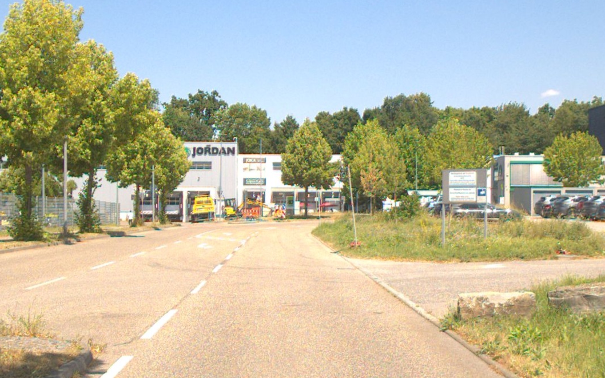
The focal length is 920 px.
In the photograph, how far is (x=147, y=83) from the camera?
4542cm

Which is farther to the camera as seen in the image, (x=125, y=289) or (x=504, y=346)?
(x=125, y=289)

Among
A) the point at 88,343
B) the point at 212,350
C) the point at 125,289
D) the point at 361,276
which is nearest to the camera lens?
the point at 88,343

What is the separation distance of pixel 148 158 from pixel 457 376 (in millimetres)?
52069

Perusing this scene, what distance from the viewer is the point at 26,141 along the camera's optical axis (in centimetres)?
3209

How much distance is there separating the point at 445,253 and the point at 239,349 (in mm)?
18144

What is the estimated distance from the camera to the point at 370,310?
14.5m

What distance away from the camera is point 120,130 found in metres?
44.8

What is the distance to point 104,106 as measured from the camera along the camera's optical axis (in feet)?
140

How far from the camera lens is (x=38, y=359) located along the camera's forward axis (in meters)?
8.08

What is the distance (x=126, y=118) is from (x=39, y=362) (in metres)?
38.1

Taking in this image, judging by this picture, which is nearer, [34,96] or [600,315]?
[600,315]

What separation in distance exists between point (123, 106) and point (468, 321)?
111 ft

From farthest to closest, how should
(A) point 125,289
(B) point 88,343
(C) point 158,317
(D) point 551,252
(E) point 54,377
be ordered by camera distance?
(D) point 551,252, (A) point 125,289, (C) point 158,317, (B) point 88,343, (E) point 54,377

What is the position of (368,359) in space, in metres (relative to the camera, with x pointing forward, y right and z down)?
(9.46, 0.67, 1.67)

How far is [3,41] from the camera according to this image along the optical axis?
3258 cm

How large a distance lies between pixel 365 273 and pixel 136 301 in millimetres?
9051

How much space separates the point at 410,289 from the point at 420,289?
0.19m

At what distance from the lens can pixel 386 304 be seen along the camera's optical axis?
15410mm

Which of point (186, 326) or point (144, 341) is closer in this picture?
point (144, 341)

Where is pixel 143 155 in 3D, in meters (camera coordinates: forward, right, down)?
(59.68, -10.30, -2.06)

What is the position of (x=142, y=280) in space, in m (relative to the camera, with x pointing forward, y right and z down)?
(19.49, -3.39, 1.85)

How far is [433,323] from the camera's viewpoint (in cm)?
1276
